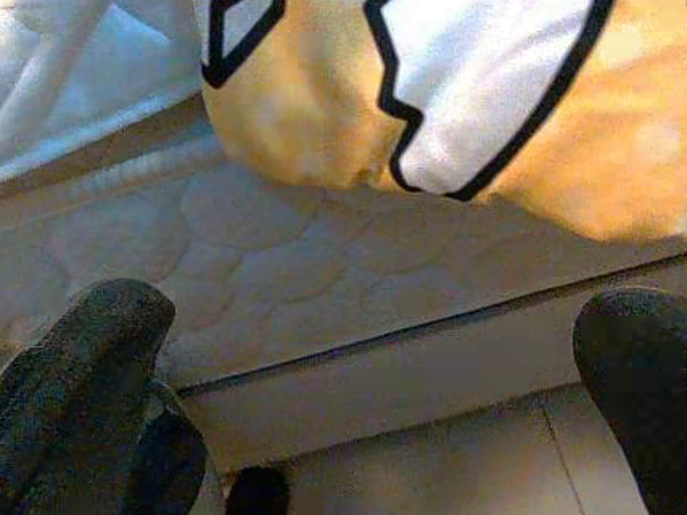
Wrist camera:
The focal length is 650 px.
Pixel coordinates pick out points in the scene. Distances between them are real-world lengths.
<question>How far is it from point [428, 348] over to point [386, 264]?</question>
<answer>~14.3 cm.</answer>
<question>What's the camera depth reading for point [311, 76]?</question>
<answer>~22.4 cm.</answer>
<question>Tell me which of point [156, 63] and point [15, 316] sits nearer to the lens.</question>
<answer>Point [156, 63].</answer>
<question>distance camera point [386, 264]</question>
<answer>~38.0 cm.</answer>
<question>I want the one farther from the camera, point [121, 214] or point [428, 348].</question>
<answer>Point [428, 348].</answer>
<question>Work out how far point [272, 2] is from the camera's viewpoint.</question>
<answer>~21.7 cm.</answer>
